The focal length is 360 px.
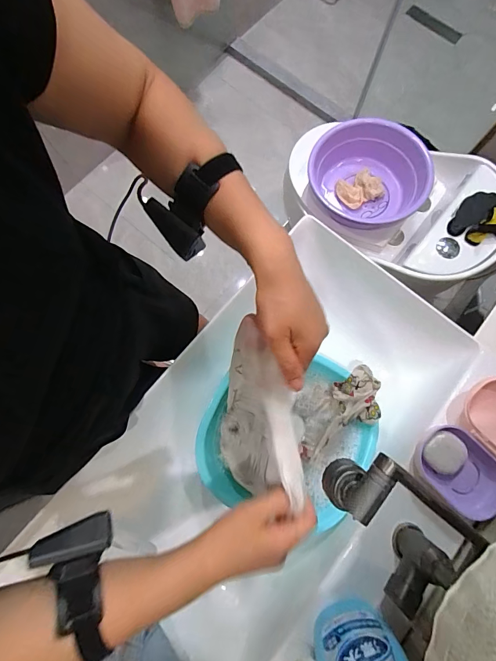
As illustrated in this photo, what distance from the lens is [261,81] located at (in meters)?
1.51

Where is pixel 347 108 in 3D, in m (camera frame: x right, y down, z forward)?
(0.433, -0.970, 1.493)

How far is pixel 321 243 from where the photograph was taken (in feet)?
2.16

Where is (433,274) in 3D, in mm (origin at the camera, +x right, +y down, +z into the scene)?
(476, -146, 908)

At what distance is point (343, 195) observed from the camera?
3.338ft

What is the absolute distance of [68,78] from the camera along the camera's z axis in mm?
257

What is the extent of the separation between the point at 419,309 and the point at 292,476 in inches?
15.56

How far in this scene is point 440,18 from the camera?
152.4 centimetres

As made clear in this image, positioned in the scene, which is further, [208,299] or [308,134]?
[208,299]

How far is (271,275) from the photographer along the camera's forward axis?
0.34 meters

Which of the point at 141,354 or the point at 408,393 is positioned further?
the point at 408,393

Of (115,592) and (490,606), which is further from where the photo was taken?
(115,592)

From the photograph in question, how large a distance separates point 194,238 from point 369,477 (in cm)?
28.9

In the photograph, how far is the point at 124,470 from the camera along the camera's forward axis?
25.55 inches

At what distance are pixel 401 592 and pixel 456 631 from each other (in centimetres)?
29.7

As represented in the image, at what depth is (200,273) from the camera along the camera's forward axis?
1.46 meters

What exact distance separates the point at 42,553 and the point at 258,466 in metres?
0.24

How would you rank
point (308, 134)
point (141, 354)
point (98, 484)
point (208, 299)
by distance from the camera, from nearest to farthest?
1. point (141, 354)
2. point (98, 484)
3. point (308, 134)
4. point (208, 299)

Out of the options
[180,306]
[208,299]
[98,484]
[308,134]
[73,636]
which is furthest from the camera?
[208,299]

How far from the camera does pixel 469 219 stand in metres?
0.89

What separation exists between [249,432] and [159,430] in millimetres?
198

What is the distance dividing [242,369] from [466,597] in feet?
1.00

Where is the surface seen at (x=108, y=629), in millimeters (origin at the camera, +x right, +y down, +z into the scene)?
(-117, 251, 332)
